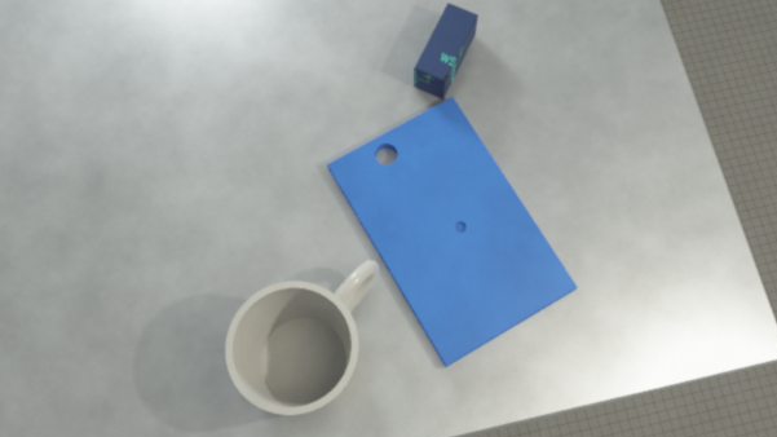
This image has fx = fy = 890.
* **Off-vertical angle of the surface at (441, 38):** 90°
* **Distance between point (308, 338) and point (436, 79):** 216 mm
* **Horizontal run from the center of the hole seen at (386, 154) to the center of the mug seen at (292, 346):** 166 mm
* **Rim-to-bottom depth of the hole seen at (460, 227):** 3 mm
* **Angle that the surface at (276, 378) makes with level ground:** 0°
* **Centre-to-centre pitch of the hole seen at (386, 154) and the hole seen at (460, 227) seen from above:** 81 mm
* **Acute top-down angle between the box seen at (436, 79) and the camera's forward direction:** 30°
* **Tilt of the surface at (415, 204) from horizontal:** 0°
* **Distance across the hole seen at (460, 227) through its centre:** 9 mm
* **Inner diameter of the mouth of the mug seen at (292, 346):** 77 mm
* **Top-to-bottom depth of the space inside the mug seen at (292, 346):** 67 mm
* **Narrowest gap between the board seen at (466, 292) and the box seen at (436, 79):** 5 mm
